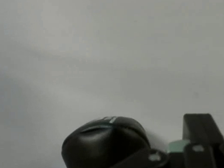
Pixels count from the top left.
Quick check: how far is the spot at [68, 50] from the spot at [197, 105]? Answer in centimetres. 10.6 centimetres
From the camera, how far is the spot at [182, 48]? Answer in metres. 0.243 metres
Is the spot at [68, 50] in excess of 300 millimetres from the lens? No
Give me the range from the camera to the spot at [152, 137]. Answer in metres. 0.235 metres
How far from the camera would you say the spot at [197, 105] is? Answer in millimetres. 241 millimetres
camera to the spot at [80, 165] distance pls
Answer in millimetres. 186 millimetres
